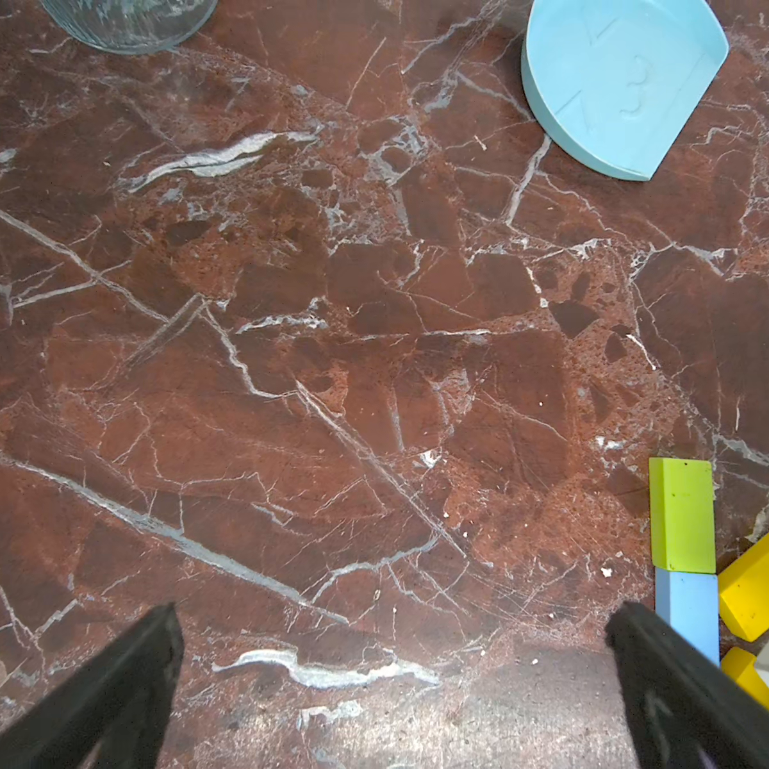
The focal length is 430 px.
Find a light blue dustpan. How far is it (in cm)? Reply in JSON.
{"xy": [623, 62], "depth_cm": 30.7}
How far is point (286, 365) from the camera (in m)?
0.265
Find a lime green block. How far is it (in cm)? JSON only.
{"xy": [683, 492], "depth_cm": 25.4}
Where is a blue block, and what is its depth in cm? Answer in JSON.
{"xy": [687, 594], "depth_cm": 24.5}
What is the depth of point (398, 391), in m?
0.267
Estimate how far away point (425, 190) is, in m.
0.287
